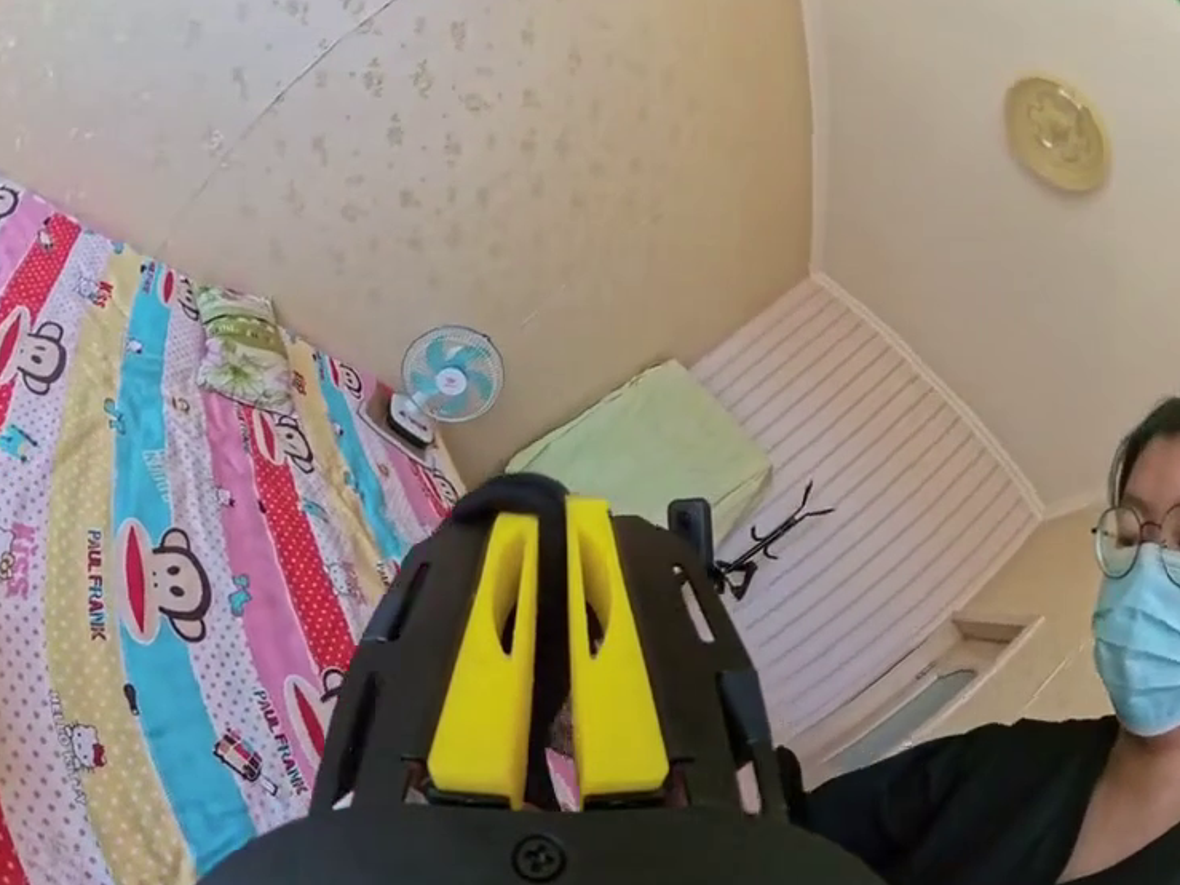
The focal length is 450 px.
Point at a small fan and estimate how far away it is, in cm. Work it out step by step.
Position in the image: (451, 373)
Opposite edges: (420, 337), (461, 422)
Span in the image = sqrt((461 - 420)^2 + (422 - 337)^2) = 94 px
Physical span: about 37.9 cm
Distance from the camera = focal length * physical span / span in the image = 450 * 37.9 / 94 = 181.4 cm
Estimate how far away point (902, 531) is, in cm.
238.9
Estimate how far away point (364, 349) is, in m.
1.727
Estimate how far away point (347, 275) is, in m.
1.425
